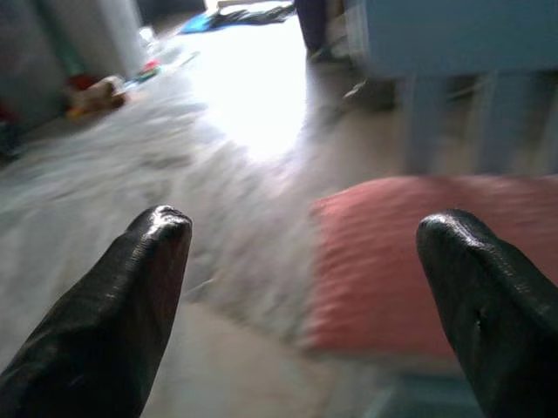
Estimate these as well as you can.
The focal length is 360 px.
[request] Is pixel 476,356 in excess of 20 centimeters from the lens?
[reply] No.
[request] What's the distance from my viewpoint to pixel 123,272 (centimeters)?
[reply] About 6.7 centimeters.
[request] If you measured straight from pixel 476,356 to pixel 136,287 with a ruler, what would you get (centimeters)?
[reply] About 6.9 centimeters.
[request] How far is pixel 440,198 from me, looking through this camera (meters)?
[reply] About 0.383 meters.
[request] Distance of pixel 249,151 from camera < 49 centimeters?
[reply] No.
